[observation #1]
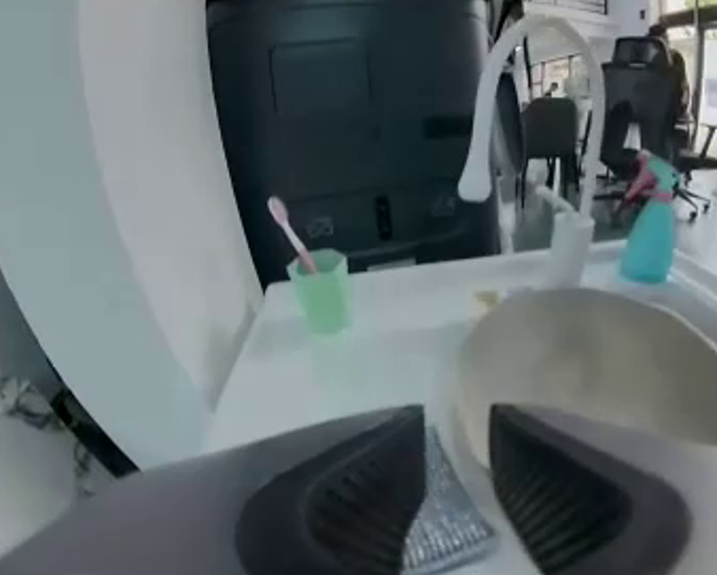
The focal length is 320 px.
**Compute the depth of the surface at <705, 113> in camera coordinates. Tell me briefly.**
It's about 2576 millimeters away.

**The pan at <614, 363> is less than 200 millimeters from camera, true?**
No

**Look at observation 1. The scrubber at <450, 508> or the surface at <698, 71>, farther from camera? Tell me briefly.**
I think the surface at <698, 71>.

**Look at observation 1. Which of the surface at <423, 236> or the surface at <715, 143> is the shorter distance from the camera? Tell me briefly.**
Pretty sure it's the surface at <423, 236>.

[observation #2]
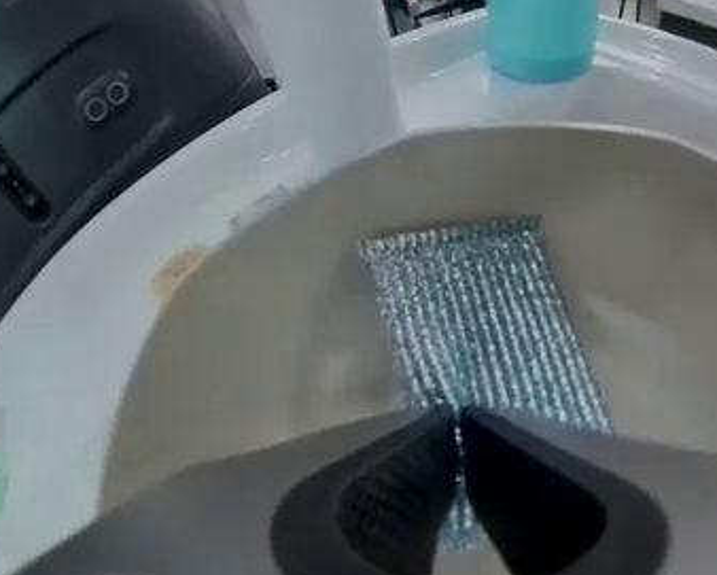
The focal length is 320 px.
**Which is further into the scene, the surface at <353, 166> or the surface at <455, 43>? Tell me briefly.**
The surface at <455, 43> is further.

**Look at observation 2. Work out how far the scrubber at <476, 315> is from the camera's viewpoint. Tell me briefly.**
About 130 millimeters from the camera.

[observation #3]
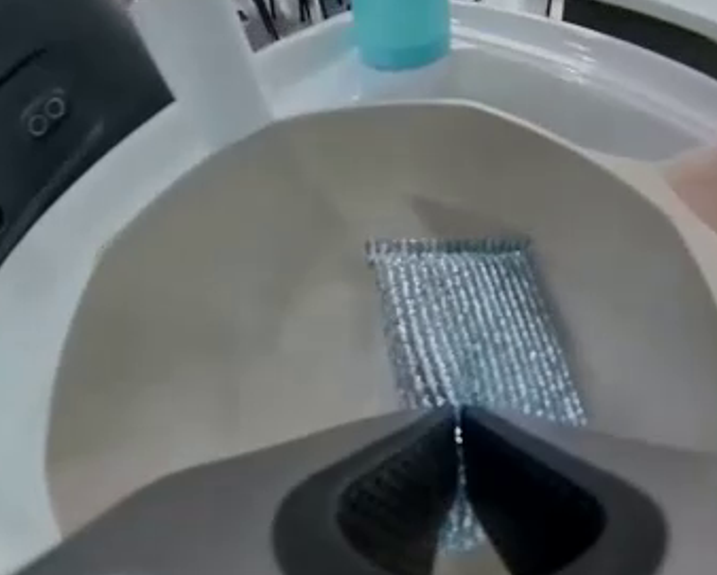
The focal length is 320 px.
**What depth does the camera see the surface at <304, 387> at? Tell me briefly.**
Somewhere near 212 millimeters.

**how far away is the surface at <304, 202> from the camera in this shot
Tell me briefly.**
203 millimeters.

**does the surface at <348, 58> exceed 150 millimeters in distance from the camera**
Yes

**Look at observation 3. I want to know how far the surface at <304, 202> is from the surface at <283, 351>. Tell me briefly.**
That's roughly 97 millimeters.

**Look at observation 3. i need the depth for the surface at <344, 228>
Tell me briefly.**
211 millimeters, roughly.

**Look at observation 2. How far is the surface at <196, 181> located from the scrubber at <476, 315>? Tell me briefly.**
183 millimeters or so.

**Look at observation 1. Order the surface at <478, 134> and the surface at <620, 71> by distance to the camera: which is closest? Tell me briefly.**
Should be the surface at <478, 134>.

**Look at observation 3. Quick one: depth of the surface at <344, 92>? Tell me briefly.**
I'd say 228 millimeters.

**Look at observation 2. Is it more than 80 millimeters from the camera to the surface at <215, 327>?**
Yes

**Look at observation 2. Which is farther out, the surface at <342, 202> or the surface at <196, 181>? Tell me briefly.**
The surface at <196, 181> is the more distant one.

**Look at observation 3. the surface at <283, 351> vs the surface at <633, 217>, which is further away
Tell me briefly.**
That would be the surface at <283, 351>.

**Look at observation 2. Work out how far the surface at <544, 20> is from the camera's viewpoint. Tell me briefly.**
It's roughly 134 millimeters from the lens.

